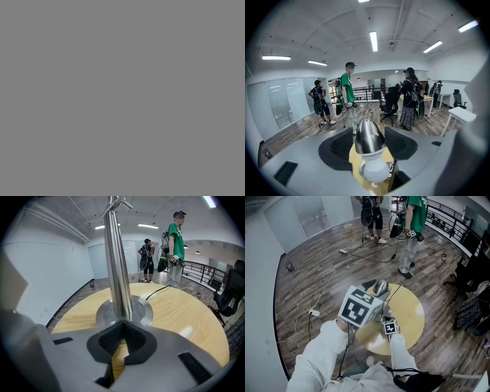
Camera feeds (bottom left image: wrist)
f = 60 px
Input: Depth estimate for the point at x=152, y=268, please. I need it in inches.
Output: The point at x=152, y=268 sits about 71.1 inches away.
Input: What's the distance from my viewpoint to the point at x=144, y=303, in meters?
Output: The depth is 0.162 meters.
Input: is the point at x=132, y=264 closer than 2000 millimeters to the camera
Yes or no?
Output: no
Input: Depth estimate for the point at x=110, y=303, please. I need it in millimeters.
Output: About 183 millimeters from the camera.
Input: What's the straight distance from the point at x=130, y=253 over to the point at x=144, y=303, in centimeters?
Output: Somewhere around 450.2 centimeters.
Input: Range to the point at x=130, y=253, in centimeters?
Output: Maybe 366.4 centimeters.
